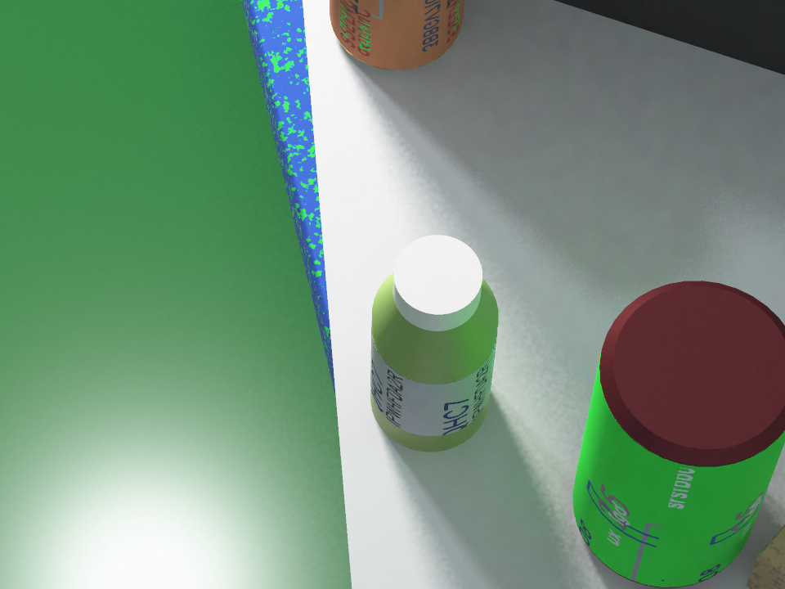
Estimate depth: the surface at x=622, y=207. (in mm)
Answer: 1017
I wonder if the bottle at x=432, y=346 is further away from the camera than the surface at x=239, y=59.
Answer: No.
What's the depth of the can at x=681, y=433 in this frame (mm)?
Answer: 842
Say which is nearer to the lens: the surface at x=417, y=321 or the surface at x=315, y=356.
Answer: surface at x=417, y=321
Estimate how far from the lens the surface at x=688, y=271 is. (in mm)
Answer: 1005
